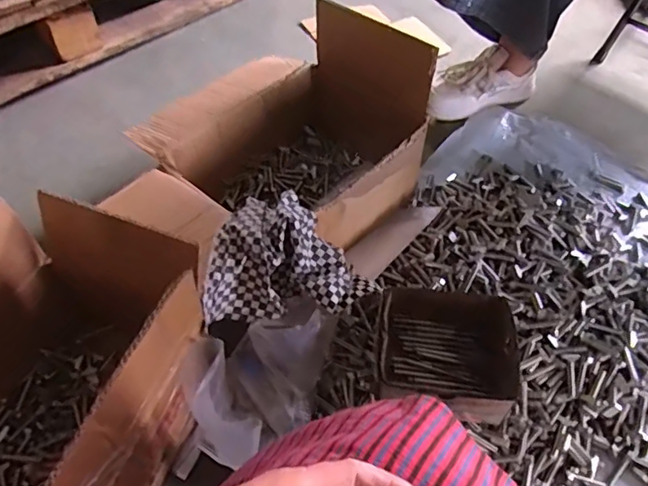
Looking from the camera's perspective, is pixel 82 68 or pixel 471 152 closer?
pixel 471 152

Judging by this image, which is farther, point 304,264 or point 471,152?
point 471,152

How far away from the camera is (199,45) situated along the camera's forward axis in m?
1.262

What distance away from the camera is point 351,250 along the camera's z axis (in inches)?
32.88

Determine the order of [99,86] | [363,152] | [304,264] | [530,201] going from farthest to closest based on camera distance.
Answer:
1. [99,86]
2. [363,152]
3. [530,201]
4. [304,264]

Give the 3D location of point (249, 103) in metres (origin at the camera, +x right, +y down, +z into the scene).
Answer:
(-0.122, -0.228, 0.872)

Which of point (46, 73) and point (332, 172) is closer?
point (332, 172)

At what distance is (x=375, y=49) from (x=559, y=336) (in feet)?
1.813

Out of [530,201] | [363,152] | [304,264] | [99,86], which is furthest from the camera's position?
[99,86]

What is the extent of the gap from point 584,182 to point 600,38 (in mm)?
488

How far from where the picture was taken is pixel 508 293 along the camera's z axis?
30.69 inches

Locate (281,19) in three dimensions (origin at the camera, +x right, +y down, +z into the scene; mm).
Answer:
(-105, -545, 1305)

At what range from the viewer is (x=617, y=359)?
2.293ft

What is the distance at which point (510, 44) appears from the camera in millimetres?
1014

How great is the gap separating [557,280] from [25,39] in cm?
107.6

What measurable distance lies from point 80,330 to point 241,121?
15.91 inches

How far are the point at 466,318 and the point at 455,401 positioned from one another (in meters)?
0.115

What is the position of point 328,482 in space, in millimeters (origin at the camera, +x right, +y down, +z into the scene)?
(2, 120, 268)

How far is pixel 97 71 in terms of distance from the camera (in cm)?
117.2

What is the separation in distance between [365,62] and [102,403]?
709 mm

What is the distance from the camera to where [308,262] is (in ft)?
2.221

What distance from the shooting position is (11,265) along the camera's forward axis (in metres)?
0.619

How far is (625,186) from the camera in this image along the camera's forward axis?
1.004 meters
